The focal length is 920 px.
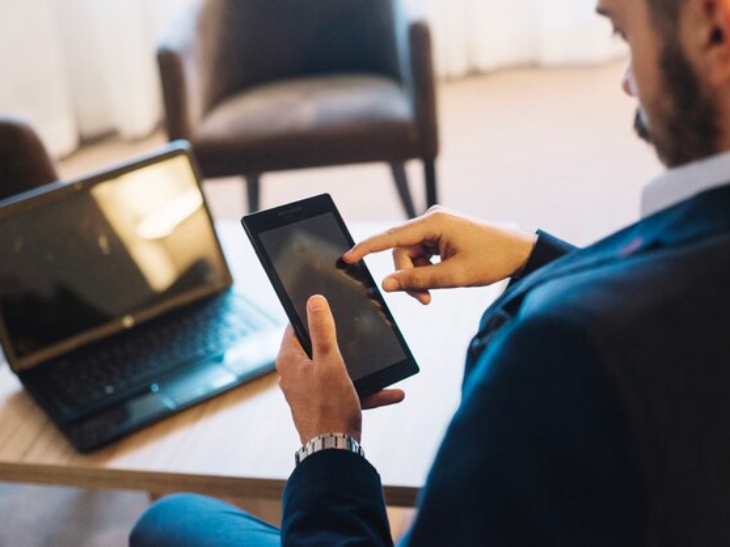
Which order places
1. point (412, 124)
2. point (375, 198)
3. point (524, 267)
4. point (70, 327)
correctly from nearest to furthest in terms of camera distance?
point (524, 267) → point (70, 327) → point (412, 124) → point (375, 198)

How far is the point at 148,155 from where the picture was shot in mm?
1344

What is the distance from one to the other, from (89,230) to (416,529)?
0.82 metres

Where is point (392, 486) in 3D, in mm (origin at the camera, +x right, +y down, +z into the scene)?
(31, 240, 1037)

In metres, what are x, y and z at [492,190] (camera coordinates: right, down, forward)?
(0.37, -0.24, 2.69)

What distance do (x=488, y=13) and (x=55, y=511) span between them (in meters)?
2.44

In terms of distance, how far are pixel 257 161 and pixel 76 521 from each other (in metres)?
0.92

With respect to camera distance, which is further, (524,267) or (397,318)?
(397,318)

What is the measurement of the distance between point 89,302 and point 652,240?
0.90 metres

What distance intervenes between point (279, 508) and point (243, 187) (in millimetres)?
1453

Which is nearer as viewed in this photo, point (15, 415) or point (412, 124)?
point (15, 415)

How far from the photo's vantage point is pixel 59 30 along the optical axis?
3.08 meters

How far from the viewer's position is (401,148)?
2173mm

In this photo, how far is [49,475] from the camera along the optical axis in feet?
3.70

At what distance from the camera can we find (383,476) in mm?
1046

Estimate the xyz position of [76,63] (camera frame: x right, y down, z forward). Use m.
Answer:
(-0.98, -0.72, 3.15)

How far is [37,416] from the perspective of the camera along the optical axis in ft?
3.95

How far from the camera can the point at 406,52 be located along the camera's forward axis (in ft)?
7.09

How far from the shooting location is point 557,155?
284 centimetres

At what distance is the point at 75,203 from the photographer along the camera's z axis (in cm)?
129

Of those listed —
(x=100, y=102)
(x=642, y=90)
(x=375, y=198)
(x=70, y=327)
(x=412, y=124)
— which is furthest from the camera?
(x=100, y=102)

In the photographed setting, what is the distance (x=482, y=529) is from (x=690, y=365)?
6.7 inches

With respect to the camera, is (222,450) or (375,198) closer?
(222,450)
